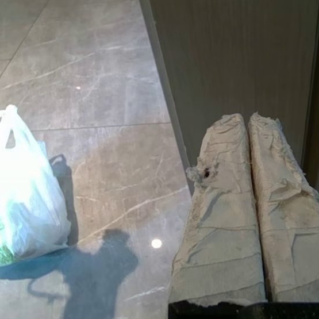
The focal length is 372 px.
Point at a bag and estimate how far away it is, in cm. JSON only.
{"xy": [11, 199], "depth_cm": 77.6}
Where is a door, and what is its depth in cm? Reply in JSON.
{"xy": [236, 26], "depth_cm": 41.2}
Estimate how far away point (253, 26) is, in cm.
41.2
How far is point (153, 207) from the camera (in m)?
0.955
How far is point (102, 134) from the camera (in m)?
1.146
